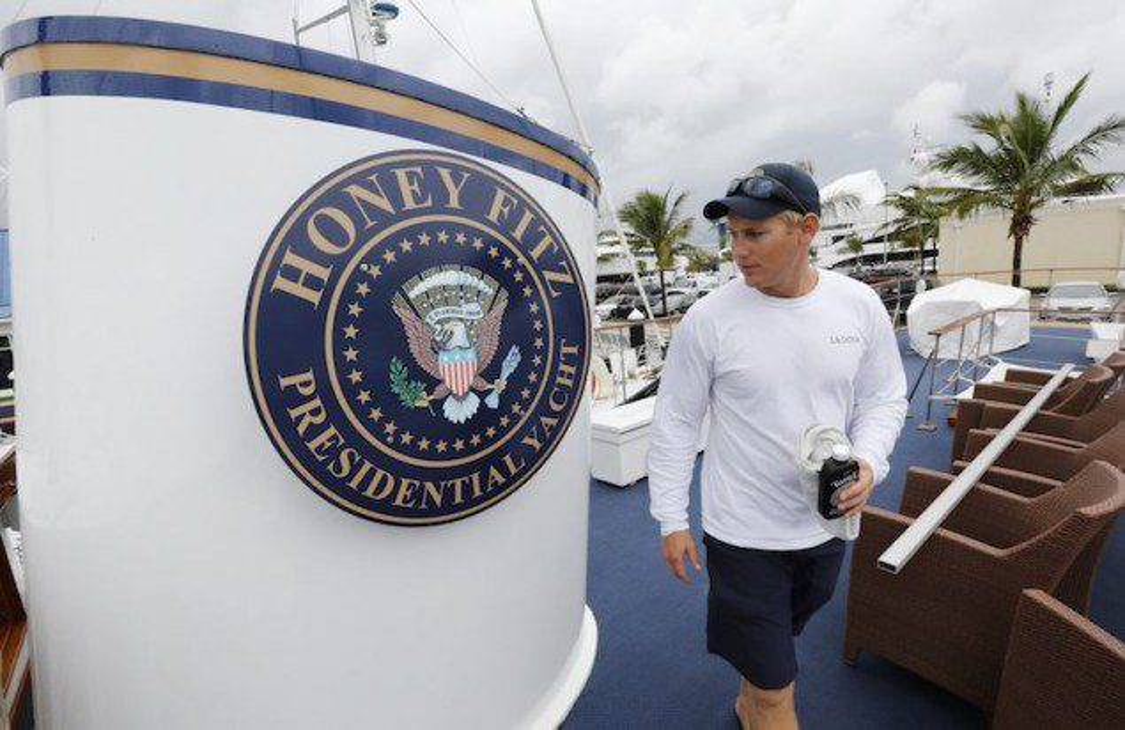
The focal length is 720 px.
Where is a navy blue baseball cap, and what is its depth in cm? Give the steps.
Location: (768, 194)
Endpoints: (704, 206), (815, 185)
Span in the image = √((815 − 704)² + (206 − 185)²) = 113 px
True span ≈ 23.9 cm
Distance = focal length × true span / span in the image = 720 × 23.9 / 113 = 152.3 cm
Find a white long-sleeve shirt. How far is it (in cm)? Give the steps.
Location: (769, 406)
Endpoints: (663, 534), (868, 289)
Span in the image = √((868 − 663)² + (534 − 289)²) = 319 px
True span ≈ 72.7 cm
Distance = focal length × true span / span in the image = 720 × 72.7 / 319 = 164.1 cm
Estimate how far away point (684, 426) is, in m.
1.716
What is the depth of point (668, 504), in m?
1.693
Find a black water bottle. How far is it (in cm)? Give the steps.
Location: (835, 481)
Endpoints: (824, 518), (845, 447)
Span in the image = √((845 − 824)² + (518 − 447)²) = 74 px
True span ≈ 15.2 cm
Distance = focal length × true span / span in the image = 720 × 15.2 / 74 = 147.9 cm
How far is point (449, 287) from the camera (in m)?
1.100
